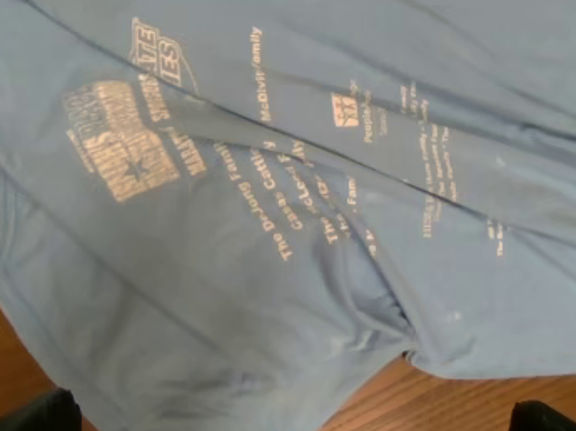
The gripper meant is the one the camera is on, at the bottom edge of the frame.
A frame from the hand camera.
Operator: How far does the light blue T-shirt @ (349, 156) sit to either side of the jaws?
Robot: 40 mm right
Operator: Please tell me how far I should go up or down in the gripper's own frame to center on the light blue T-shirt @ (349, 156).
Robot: 63 mm down
